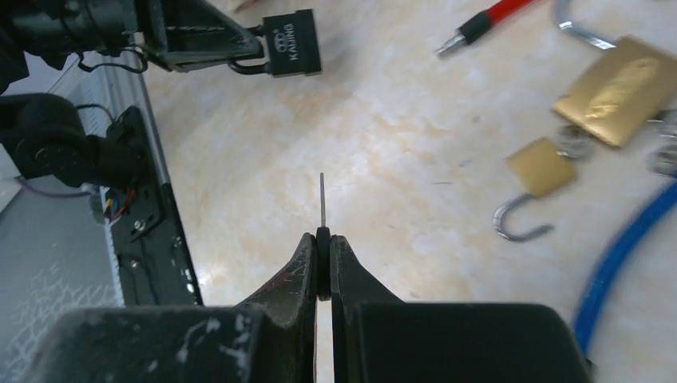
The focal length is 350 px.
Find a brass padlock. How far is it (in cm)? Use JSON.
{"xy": [619, 93], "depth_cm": 23.0}
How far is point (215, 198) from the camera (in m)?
0.41
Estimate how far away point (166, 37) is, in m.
0.29
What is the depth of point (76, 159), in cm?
38.1
